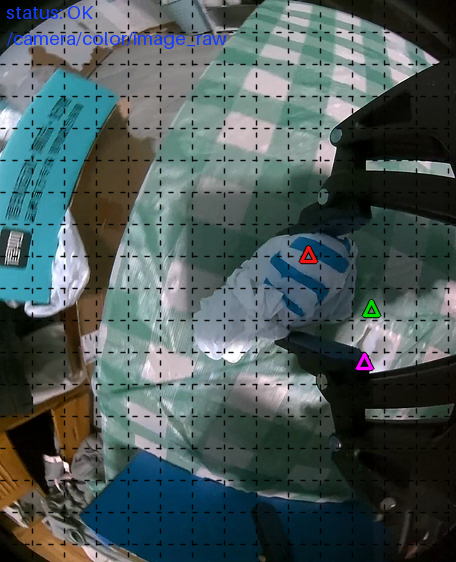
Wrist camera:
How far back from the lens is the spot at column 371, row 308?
12.2cm.
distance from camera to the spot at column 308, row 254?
8.6cm.
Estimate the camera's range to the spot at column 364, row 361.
6.2cm.
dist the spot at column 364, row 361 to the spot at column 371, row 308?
7.8cm.
